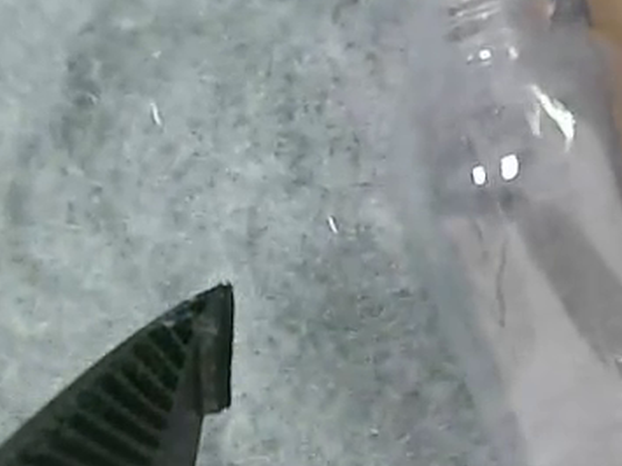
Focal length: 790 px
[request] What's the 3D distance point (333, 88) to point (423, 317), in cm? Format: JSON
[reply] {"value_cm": 4.9}
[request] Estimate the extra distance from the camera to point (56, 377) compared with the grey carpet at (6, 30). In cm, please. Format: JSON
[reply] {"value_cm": 2.2}
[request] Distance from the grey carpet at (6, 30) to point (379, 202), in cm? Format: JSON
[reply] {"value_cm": 7.2}
